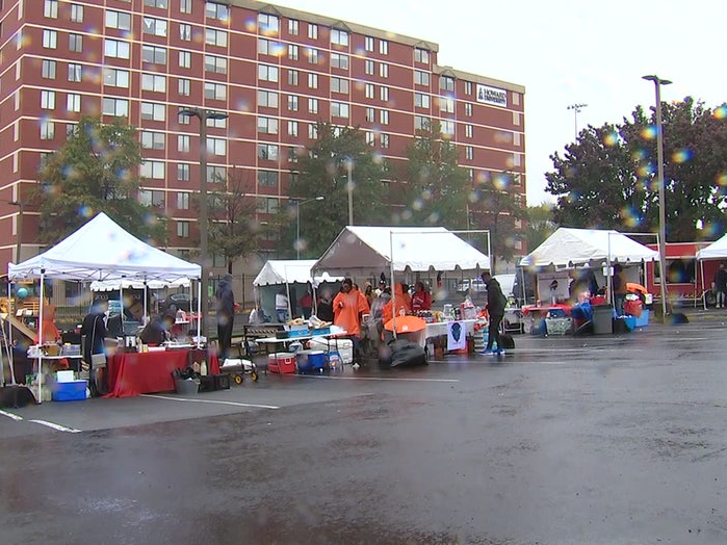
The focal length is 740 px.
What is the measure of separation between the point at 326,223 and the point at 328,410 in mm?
57743

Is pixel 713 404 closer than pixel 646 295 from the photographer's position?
Yes

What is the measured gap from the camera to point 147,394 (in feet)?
43.0

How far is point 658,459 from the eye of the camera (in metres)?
6.38

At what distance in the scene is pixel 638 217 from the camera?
143 feet

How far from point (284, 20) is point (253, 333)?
5969cm

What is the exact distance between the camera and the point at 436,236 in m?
18.1

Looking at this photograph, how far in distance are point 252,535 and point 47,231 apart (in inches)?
2209

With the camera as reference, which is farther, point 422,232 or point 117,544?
point 422,232

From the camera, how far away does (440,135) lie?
248ft

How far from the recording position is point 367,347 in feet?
58.3

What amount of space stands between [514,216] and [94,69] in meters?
41.8

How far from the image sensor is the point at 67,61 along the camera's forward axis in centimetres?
5976

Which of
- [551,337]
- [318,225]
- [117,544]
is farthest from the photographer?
[318,225]

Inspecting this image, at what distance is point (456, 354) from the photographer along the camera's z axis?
17885 mm

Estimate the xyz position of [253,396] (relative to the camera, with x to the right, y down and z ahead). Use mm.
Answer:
(-1844, 2078, 12326)

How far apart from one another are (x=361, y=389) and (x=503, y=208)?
212 ft

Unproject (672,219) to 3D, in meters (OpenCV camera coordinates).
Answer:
(17.11, -2.91, 41.85)

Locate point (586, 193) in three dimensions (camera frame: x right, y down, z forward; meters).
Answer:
(13.48, -4.76, 45.55)

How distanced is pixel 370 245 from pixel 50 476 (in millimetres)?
11227

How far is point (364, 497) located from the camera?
5700 millimetres

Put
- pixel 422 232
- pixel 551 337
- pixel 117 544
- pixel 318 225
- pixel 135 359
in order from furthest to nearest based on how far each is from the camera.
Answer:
pixel 318 225 > pixel 551 337 > pixel 422 232 > pixel 135 359 > pixel 117 544

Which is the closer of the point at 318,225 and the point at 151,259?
the point at 151,259
